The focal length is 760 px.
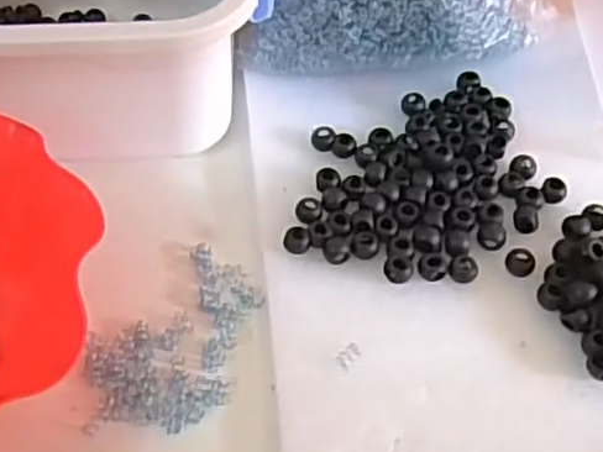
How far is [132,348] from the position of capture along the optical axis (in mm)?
404

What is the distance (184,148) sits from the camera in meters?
0.48

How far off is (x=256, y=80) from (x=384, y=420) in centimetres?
24.3

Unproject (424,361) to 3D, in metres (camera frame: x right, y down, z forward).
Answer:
(0.062, 0.068, 0.397)

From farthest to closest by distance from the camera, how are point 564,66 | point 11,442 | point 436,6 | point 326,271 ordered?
point 564,66 → point 436,6 → point 326,271 → point 11,442

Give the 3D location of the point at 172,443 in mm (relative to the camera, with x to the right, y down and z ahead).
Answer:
(-64, 107, 379)

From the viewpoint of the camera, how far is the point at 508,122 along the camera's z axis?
0.48 m

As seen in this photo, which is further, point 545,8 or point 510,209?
point 545,8

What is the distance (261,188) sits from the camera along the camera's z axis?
0.46 meters

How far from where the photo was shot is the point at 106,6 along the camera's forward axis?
55.9 cm

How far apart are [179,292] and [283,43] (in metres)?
0.18

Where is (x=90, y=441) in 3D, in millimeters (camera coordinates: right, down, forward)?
(-104, 105, 378)

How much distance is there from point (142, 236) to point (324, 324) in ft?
0.41

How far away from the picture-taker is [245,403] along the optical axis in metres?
0.39

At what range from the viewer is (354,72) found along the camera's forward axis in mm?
508

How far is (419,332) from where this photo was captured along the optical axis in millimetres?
406

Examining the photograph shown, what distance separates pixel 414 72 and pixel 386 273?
0.16 m

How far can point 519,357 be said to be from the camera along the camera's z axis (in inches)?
15.74

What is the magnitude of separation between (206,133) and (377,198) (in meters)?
0.12

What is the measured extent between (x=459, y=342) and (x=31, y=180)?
0.795 ft

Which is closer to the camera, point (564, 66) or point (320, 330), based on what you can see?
point (320, 330)

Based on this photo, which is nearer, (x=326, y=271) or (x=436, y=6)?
(x=326, y=271)

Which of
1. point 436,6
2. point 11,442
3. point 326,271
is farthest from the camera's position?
point 436,6
